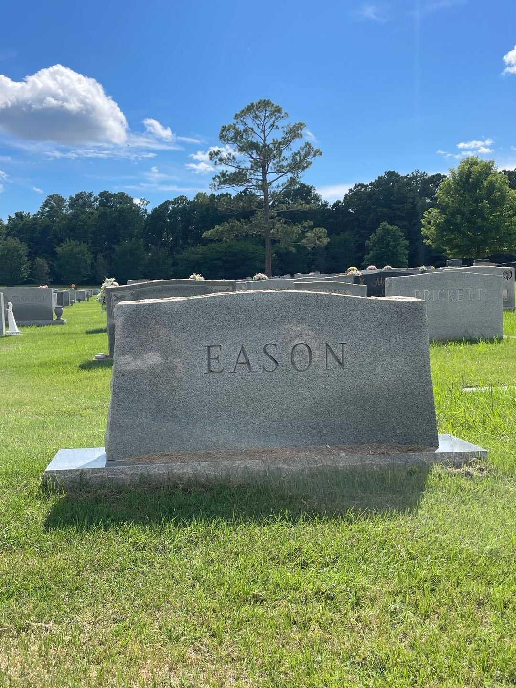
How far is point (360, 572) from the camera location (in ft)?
7.63

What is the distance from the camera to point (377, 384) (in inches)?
143

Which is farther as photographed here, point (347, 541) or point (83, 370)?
point (83, 370)

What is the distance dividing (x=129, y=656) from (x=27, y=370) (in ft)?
26.0

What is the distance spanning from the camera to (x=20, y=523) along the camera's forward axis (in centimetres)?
287

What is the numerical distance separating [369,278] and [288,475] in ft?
61.3

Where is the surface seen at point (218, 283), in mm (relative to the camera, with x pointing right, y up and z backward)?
(-681, 1044, -9828)

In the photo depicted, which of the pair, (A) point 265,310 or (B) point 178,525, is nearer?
(B) point 178,525

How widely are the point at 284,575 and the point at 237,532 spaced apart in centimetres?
44

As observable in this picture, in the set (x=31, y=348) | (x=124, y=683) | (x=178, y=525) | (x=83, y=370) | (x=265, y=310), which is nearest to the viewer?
(x=124, y=683)

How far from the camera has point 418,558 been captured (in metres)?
2.43

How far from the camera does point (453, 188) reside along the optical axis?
40469mm

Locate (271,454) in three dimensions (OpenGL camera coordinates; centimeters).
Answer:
(8, -68, -350)

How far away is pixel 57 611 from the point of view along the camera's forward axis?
84.6 inches

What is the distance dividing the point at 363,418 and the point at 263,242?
62281mm

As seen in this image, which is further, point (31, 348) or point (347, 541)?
point (31, 348)

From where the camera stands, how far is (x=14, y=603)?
7.23 ft

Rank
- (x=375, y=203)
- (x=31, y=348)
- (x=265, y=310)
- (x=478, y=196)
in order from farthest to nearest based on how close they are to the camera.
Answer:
(x=375, y=203) > (x=478, y=196) > (x=31, y=348) > (x=265, y=310)

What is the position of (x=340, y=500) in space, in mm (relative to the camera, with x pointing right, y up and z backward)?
(436, -823, -2992)

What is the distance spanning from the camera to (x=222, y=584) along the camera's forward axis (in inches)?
89.7

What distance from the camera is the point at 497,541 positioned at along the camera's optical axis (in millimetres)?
2564

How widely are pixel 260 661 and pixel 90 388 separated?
5.95m

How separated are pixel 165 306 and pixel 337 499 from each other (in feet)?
4.97
